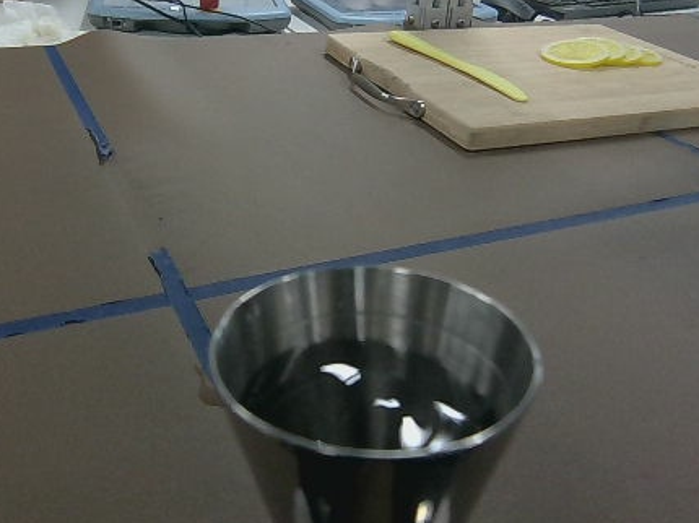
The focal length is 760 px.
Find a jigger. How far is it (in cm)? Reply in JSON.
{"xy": [374, 385], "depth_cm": 20.3}
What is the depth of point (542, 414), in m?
0.289
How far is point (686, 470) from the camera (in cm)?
26.8
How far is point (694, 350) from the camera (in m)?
0.333
